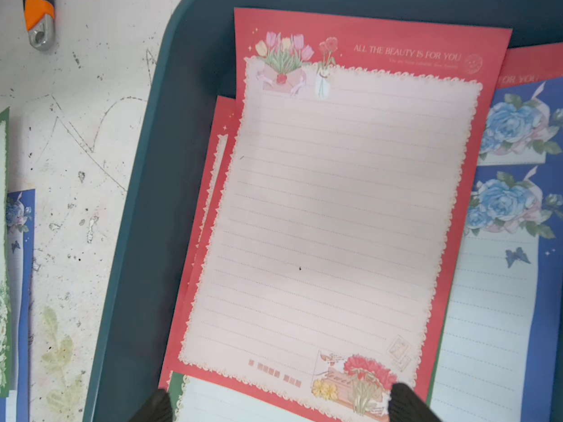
width of the red-bordered sheet at pixel column 363, row 66? Report lengths in cm. about 16.9cm
How much distance separates the camera from the red-bordered sheet at pixel column 363, row 66? Report lengths in cm. about 20.4cm
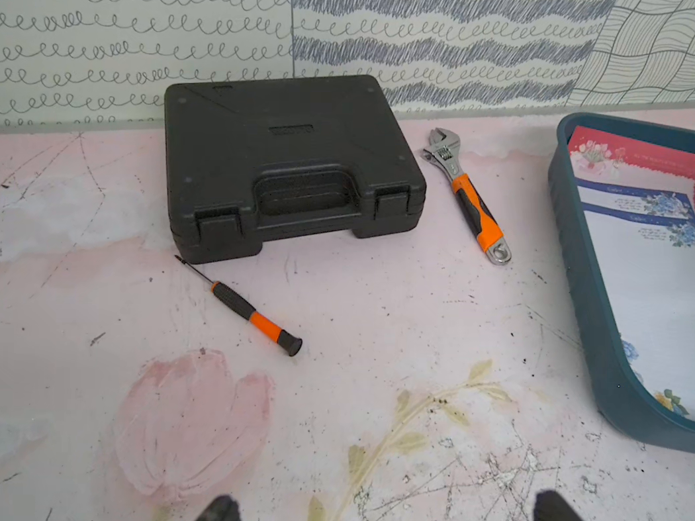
width of the black tool case at pixel column 286, row 154? Report lengths in cm. about 22.3cm
How much distance separates the camera from the orange-and-black tool handle at pixel column 220, row 289? Report lengths in cm. about 38.2cm
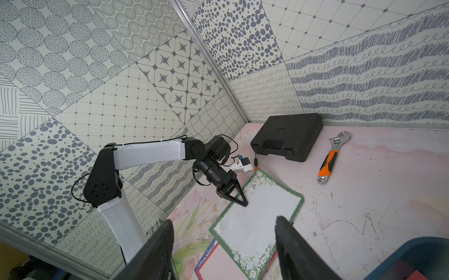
How much distance separates the camera from the green-bordered sheet at pixel column 242, row 229? Report lengths in cm. about 49.2cm
